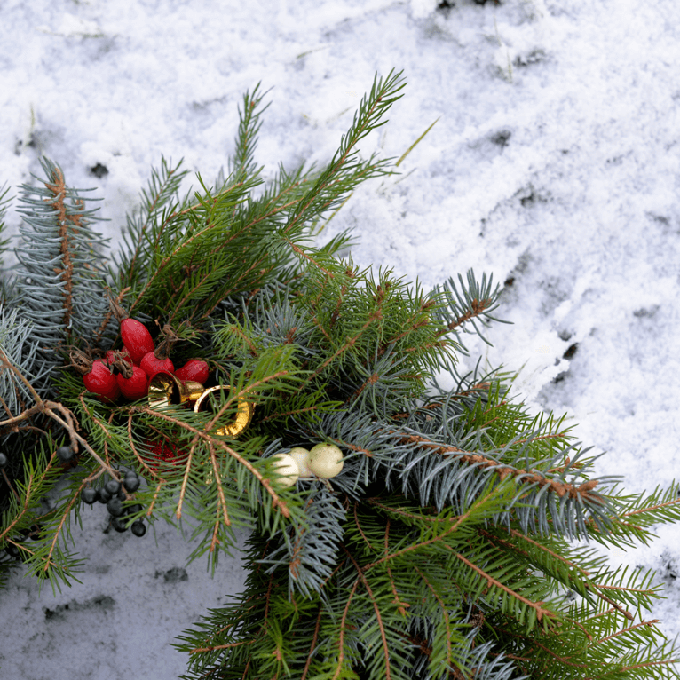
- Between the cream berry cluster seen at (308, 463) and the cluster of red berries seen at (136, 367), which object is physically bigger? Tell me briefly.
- In real life, the cluster of red berries.
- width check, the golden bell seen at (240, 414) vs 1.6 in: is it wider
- no
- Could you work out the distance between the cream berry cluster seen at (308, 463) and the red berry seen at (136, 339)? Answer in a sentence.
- It's about 4.1 in.
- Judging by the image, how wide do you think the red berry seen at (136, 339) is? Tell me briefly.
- About 0.5 in across.
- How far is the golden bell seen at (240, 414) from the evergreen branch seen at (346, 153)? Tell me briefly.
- About 5.1 in, straight-line.
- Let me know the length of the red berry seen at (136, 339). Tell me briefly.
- Maybe 0.8 in.
